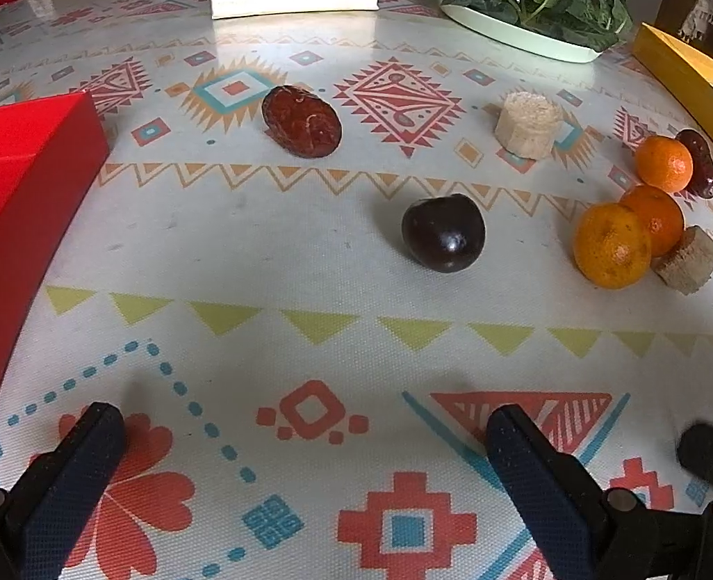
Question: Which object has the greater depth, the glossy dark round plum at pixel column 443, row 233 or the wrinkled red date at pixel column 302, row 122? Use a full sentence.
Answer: Between the glossy dark round plum at pixel column 443, row 233 and the wrinkled red date at pixel column 302, row 122, the object deeper in the scene is the wrinkled red date.

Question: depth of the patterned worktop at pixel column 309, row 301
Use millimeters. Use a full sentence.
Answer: The z-distance from the camera to the patterned worktop at pixel column 309, row 301 is 140 mm.

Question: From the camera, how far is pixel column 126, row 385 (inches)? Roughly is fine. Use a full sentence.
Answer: Measured from the camera, pixel column 126, row 385 is 5 in away.

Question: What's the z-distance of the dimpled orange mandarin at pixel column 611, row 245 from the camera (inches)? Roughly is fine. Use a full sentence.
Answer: The distance between the lens and the dimpled orange mandarin at pixel column 611, row 245 is 5 in.

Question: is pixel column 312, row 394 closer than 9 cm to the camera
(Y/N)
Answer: N.

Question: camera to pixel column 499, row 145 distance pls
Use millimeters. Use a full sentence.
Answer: From the lens, pixel column 499, row 145 is about 205 mm away.

